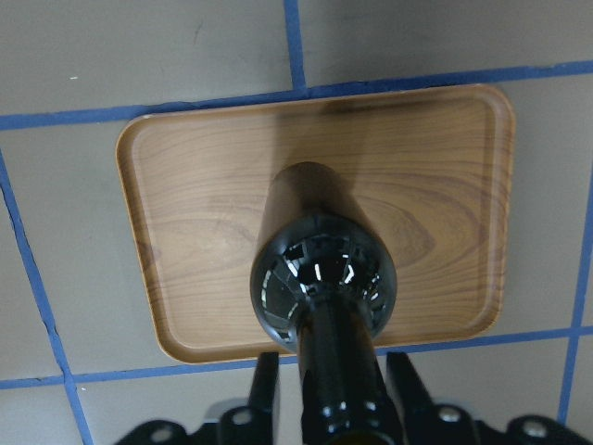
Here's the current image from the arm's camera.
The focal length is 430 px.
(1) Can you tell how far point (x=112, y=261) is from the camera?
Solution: 0.369m
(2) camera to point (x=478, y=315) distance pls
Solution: 0.395m
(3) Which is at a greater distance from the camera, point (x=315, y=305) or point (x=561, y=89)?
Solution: point (x=561, y=89)
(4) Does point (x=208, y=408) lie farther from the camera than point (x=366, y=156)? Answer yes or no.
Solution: yes
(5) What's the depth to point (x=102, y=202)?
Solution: 0.351m
